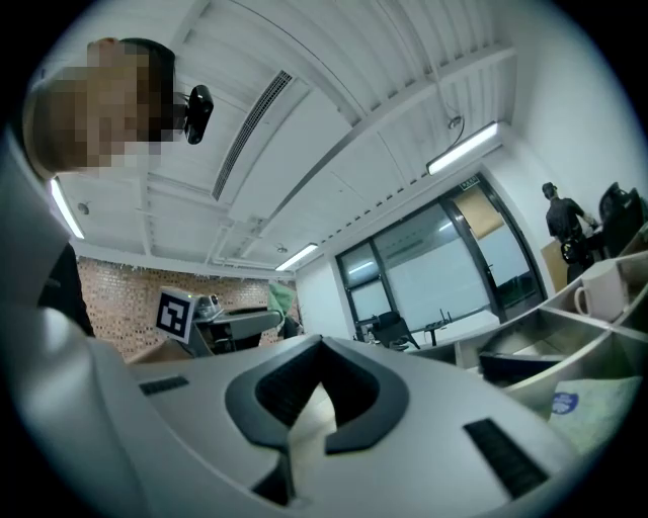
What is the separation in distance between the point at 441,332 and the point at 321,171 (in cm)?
275.2

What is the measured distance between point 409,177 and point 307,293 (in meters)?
3.383

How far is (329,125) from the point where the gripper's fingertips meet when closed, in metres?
1.531

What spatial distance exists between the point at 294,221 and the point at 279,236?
0.510 m

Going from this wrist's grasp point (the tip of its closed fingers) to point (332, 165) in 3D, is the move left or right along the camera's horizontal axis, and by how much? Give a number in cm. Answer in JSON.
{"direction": "right", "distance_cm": 9.5}

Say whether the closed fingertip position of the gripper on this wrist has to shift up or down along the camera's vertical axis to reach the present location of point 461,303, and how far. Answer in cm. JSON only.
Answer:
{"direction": "down", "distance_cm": 69.6}

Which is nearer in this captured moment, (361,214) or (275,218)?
(275,218)

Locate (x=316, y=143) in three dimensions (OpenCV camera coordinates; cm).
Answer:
(-7.9, -104.7, 120.5)

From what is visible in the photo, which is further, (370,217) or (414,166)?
(370,217)

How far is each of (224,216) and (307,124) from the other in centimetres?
179.1

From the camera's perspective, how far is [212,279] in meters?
3.006

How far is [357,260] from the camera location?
335.6 centimetres

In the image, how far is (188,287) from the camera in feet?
8.581

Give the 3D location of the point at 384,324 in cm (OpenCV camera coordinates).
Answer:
(74.4, 83.9, 176.4)

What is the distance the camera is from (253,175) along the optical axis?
135.9 centimetres

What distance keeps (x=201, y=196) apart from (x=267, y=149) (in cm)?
120.8

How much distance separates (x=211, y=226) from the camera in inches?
84.47

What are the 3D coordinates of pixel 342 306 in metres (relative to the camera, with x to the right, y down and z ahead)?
(0.378, 1.037, 3.169)

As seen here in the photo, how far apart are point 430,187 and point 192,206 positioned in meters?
3.806

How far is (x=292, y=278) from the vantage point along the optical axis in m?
4.167

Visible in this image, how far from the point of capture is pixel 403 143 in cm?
163.0

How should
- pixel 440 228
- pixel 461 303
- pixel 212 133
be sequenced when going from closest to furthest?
pixel 212 133 < pixel 461 303 < pixel 440 228

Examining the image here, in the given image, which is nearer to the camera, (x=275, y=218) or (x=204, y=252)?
(x=275, y=218)

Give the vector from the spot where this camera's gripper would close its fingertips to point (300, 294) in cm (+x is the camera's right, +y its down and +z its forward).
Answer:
(-66.1, 95.3, 391.2)

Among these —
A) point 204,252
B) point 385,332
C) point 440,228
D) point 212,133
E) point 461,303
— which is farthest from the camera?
point 204,252

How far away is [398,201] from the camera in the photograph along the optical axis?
2.554 meters

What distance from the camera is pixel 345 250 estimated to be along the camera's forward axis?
359.6 cm
